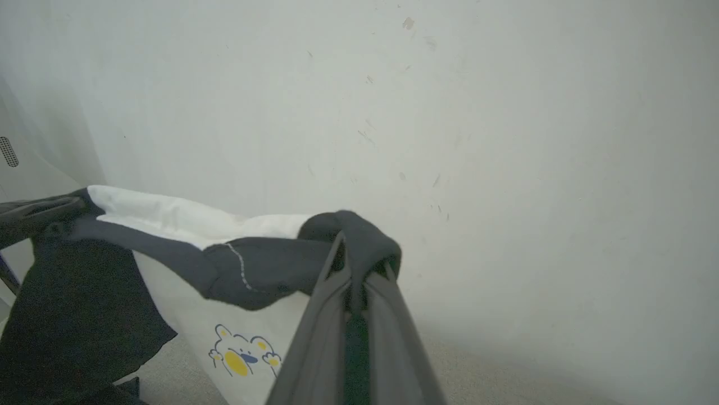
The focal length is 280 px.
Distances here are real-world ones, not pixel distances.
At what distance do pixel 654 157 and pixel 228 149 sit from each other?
777 mm

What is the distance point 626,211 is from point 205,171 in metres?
0.86

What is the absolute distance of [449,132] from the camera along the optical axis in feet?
1.48

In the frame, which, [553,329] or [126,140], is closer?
[553,329]

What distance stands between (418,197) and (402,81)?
203mm

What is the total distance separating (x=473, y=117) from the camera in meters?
0.43

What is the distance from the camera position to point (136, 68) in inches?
26.72

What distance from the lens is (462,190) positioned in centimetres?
48.2

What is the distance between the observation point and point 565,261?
45.9 cm

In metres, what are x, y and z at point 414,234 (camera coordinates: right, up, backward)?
(0.113, -0.067, -0.550)

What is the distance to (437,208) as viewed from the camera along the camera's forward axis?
1.678ft

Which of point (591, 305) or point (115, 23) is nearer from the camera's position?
point (591, 305)

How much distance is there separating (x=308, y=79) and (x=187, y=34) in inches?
12.12

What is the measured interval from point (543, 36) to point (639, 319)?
48.6cm

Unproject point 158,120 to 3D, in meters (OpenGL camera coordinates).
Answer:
(-0.521, 0.211, -0.716)

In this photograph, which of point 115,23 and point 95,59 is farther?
point 95,59

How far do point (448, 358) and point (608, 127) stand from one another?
0.42 metres

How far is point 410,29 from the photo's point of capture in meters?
0.42

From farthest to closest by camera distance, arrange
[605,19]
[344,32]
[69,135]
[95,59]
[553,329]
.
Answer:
[69,135] > [95,59] > [553,329] > [344,32] > [605,19]

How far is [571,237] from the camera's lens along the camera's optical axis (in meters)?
0.44

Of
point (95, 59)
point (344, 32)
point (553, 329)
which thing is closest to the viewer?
point (344, 32)

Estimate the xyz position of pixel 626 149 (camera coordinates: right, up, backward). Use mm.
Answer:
(374, 71, -371)

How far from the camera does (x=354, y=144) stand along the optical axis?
0.53 metres
